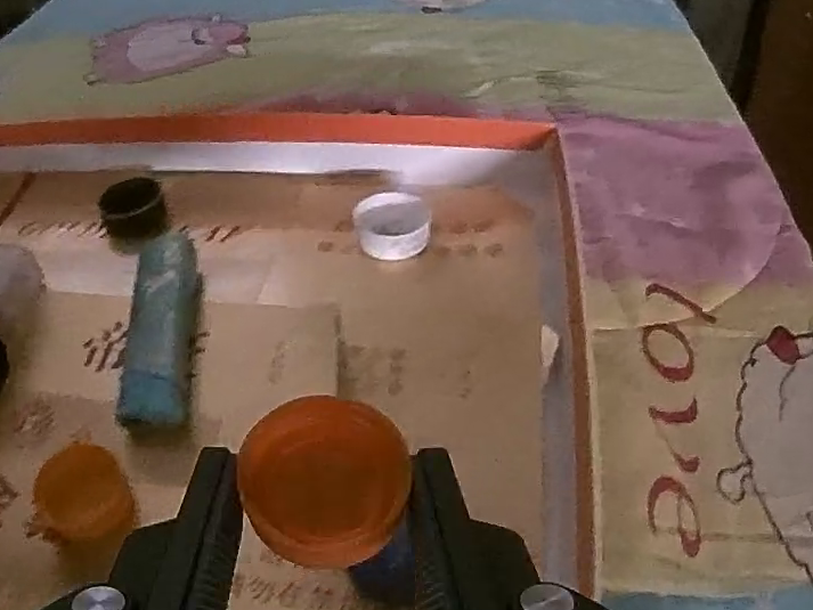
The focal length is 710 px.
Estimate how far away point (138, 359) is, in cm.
22.9
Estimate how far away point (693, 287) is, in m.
0.25
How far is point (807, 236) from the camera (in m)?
0.74
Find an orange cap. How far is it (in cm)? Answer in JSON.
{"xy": [326, 470], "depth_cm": 11.8}
